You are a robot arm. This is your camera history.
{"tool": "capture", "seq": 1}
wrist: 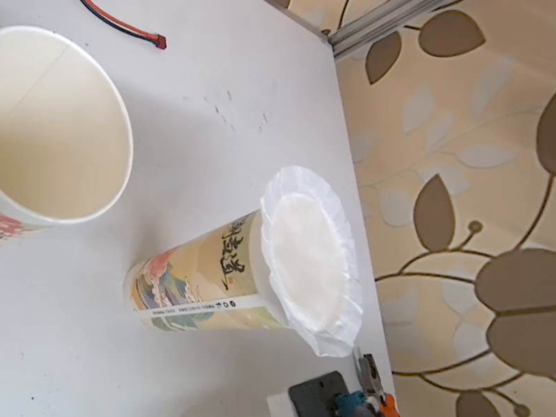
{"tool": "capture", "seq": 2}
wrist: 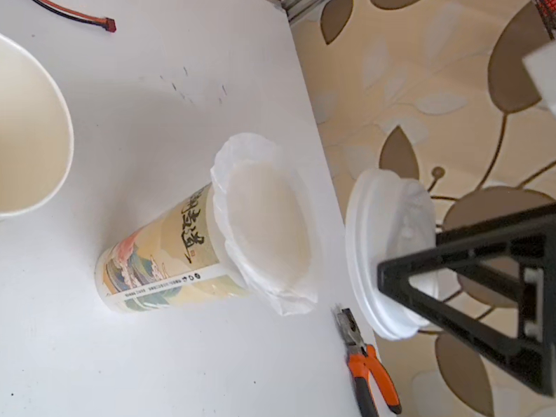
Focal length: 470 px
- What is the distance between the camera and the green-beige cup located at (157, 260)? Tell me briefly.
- The green-beige cup located at (157, 260) sits about 33.3 centimetres away.
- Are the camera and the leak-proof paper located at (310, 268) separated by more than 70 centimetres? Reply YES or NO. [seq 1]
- NO
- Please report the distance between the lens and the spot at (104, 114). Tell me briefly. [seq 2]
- Approximately 45.4 centimetres.
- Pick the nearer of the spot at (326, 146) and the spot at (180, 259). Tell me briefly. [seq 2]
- The spot at (180, 259) is closer.
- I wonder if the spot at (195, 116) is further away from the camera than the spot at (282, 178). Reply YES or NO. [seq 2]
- YES
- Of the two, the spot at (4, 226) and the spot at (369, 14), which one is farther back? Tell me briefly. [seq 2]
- The more distant is the spot at (369, 14).
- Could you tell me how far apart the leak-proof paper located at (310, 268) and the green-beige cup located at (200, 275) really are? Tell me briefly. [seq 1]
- I'd say 7.4 centimetres.
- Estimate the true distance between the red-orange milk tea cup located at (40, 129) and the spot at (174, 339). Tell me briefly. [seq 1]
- roughly 24.9 centimetres
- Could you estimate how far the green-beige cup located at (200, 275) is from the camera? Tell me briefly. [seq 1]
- 33.1 centimetres or so.
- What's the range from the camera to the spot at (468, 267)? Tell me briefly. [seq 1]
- I'd estimate 78.9 centimetres.
